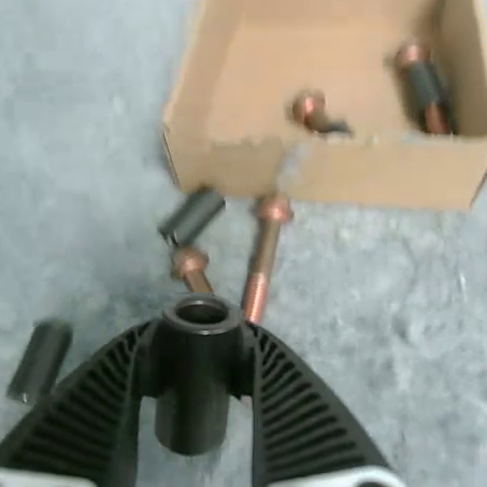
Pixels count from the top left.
How long would the dark cylinder at x=197, y=338 be if I held it up to a ruler in mm? Answer in a sentence.
The object referred to as the dark cylinder at x=197, y=338 is roughly 40 mm long.
